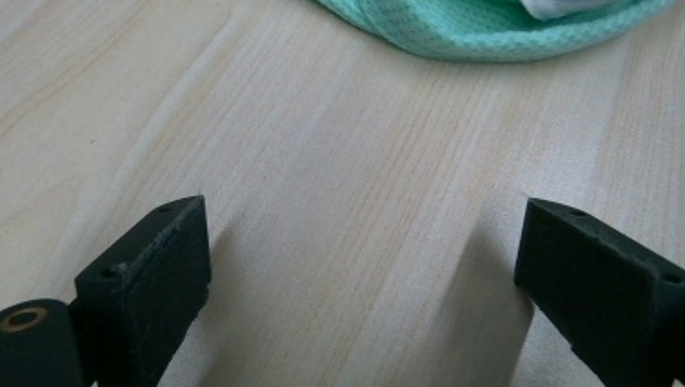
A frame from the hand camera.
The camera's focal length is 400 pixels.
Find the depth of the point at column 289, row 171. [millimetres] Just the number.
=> 113
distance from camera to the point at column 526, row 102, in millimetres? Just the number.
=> 125
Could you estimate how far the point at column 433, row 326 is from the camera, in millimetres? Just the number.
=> 100
